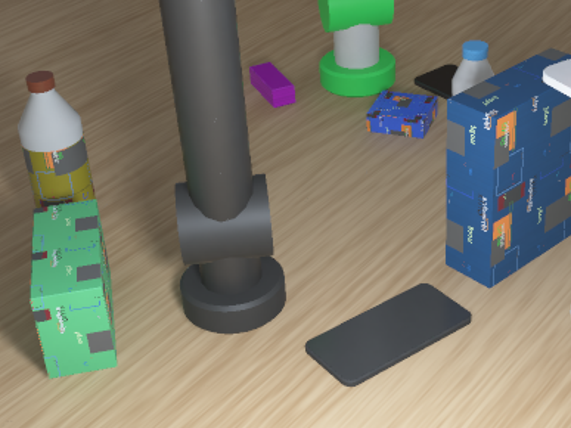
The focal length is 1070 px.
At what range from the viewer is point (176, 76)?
0.91m

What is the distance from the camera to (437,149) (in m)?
1.34

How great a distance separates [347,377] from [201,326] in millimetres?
166

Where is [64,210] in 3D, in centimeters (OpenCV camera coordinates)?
(-22.6, -0.4, 110.2)

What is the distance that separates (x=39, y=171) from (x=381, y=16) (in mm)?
517

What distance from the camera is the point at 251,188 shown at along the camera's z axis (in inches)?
39.83

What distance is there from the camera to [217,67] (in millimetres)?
893

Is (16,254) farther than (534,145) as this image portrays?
Yes

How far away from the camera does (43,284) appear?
996 millimetres

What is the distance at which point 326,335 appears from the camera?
1039 millimetres

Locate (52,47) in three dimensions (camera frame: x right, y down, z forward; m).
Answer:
(-0.369, -0.263, 1.699)

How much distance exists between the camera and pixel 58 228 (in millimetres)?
1074

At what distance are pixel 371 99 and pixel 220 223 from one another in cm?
52.2

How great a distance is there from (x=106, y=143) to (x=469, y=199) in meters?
0.56

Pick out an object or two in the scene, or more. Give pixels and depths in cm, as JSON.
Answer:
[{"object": "box", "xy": [71, 290], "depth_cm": 98.5}]

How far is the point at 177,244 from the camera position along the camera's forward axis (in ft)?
3.96
